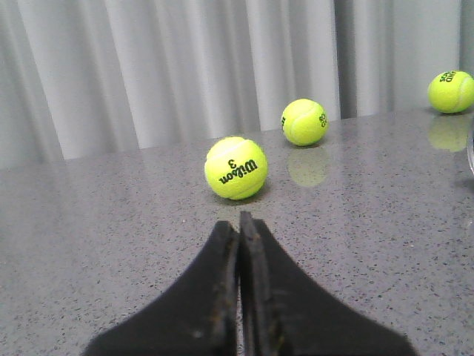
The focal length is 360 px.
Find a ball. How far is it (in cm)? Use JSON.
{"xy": [235, 166], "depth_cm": 36.6}
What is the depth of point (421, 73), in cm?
66.1
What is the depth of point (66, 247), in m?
0.357
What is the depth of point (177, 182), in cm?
47.9
